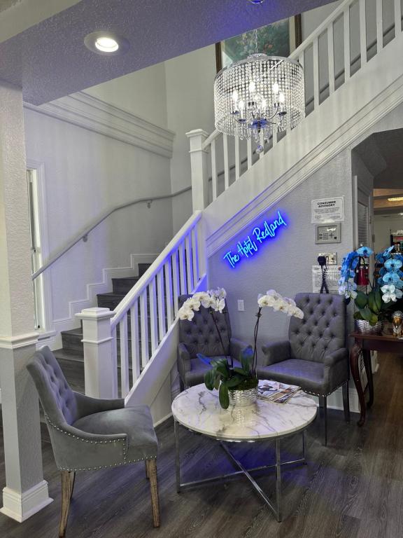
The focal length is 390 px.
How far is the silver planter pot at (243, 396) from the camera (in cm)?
228.9
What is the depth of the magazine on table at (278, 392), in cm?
263.7
